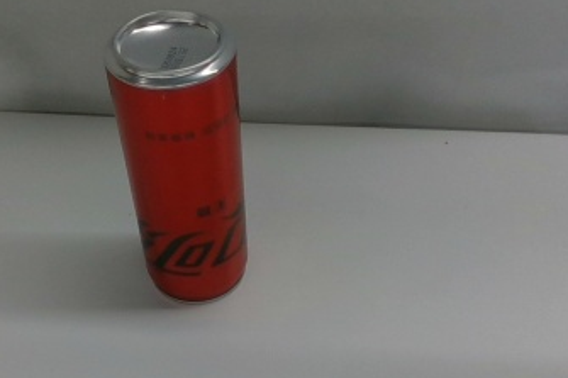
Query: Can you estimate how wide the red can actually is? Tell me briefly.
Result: The red can: about 53 millimetres.
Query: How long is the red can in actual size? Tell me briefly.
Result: Looks like 154 millimetres.
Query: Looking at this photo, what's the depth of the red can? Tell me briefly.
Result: Estimated at 317 millimetres.
